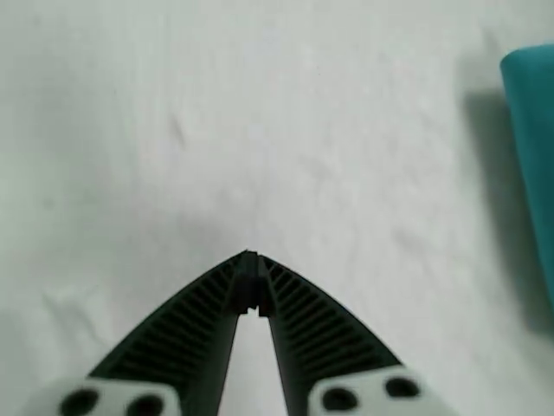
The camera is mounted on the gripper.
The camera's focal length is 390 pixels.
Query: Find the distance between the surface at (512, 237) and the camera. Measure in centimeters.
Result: 14.7 centimeters
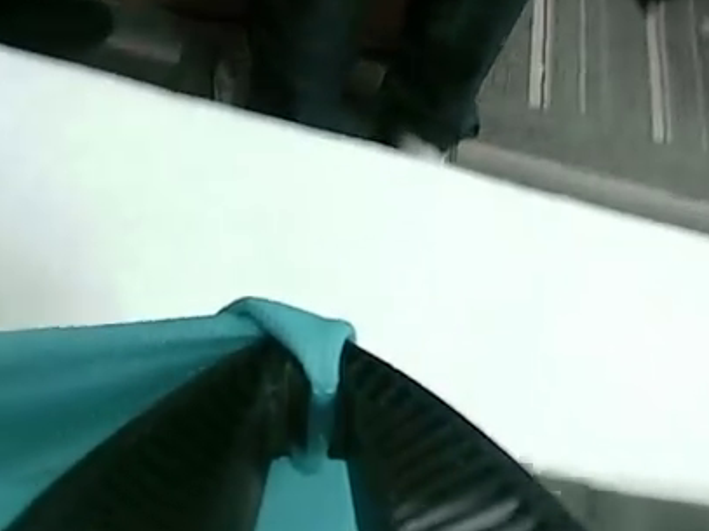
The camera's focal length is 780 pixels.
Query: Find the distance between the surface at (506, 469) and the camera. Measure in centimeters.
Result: 9.9 centimeters
